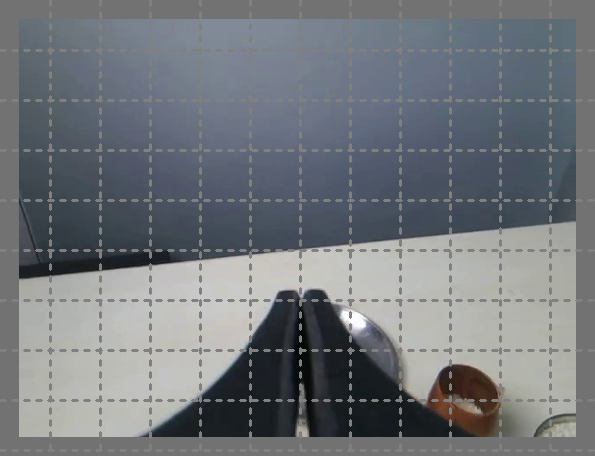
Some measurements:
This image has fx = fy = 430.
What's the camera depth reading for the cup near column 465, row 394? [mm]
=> 523
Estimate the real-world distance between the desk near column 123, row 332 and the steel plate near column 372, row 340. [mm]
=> 360
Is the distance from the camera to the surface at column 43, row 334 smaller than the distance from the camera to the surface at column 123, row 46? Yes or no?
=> Yes
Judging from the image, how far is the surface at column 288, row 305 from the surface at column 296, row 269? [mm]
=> 673
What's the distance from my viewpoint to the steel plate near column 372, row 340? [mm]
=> 614
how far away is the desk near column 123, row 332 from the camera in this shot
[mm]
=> 626
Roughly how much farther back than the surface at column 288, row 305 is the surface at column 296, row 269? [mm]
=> 668
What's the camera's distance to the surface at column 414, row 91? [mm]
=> 1042
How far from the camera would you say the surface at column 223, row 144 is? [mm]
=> 1001
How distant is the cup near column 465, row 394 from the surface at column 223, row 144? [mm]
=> 713
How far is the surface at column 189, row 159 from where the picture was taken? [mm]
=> 1001
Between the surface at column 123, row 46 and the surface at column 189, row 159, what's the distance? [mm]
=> 268
